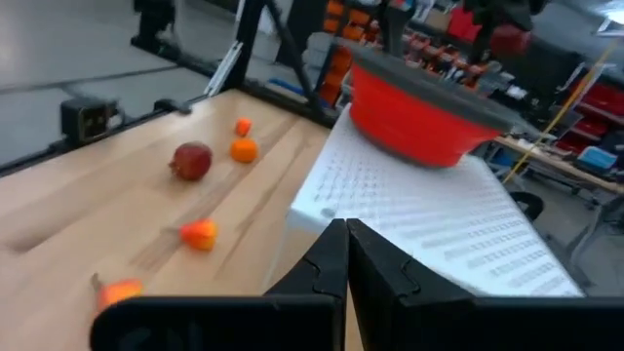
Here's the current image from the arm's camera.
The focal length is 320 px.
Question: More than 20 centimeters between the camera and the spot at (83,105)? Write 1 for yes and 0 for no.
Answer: 1

